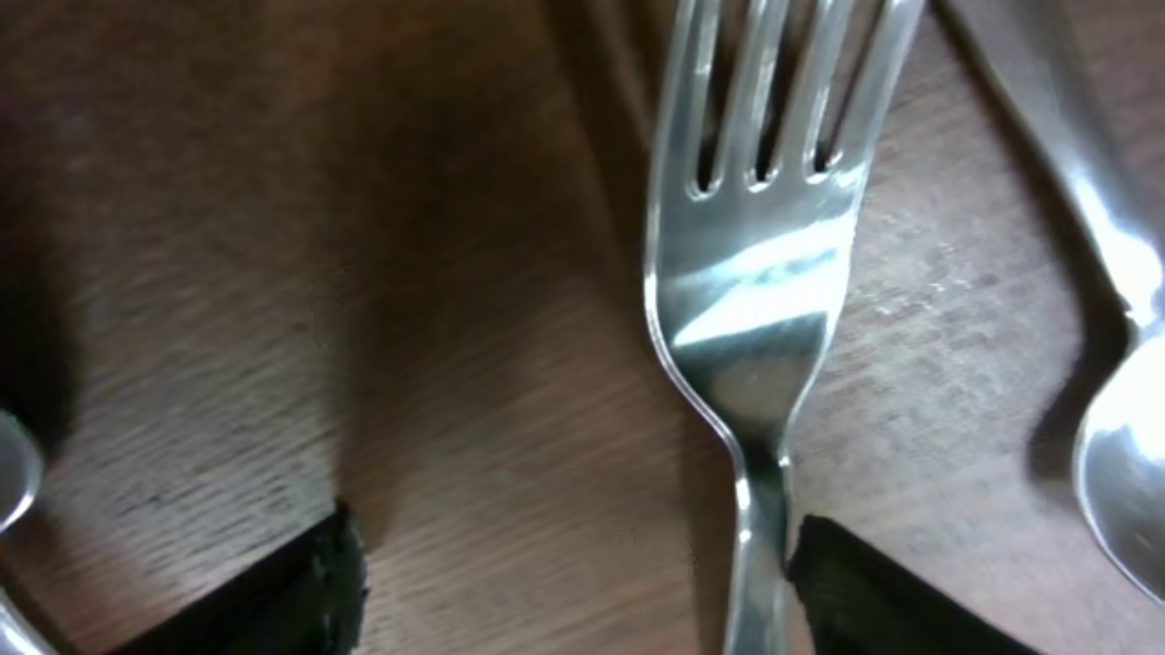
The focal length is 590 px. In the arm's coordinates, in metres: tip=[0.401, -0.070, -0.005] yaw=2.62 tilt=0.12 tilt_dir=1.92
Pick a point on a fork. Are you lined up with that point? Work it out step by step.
Fork: pixel (750, 237)
Spot straight below the gripper: (573, 520)
Offset right in the image ≈ 0.022 m
Offset up in the image ≈ 0.051 m
Image right, in the arm's axes = (cos(yaw), sin(yaw)) = (cos(2.62), sin(2.62)) = (-0.867, 0.498)
Image up, in the arm's axes = (-sin(yaw), cos(yaw)) = (-0.498, -0.867)
Move = offset right × image right + offset up × image up = 0.022 × (-0.867, 0.498) + 0.051 × (-0.498, -0.867) = (-0.044, -0.033) m
New position = tip + move = (0.401, -0.070) + (-0.044, -0.033) = (0.357, -0.103) m
Distance to move = √((-0.044)² + (-0.033)²) = 0.055 m
Lined up (within 0.02 m)? 0.055 ≥ 0.02, so no
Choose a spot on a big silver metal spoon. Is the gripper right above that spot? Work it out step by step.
Big silver metal spoon: pixel (1016, 28)
Spot straight below the gripper: (573, 520)
Offset right in the image ≈ 0.050 m
Offset up in the image ≈ 0.074 m
Image right, in the arm's axes = (cos(yaw), sin(yaw)) = (cos(2.62), sin(2.62)) = (-0.867, 0.498)
Image up, in the arm's axes = (-sin(yaw), cos(yaw)) = (-0.498, -0.867)
Move = offset right × image right + offset up × image up = 0.050 × (-0.867, 0.498) + 0.074 × (-0.498, -0.867) = (-0.080, -0.039) m
New position = tip + move = (0.401, -0.070) + (-0.080, -0.039) = (0.321, -0.109) m
Distance to move = √((-0.080)² + (-0.039)²) = 0.089 m
Lined up (within 0.02 m)? 0.089 ≥ 0.02, so no
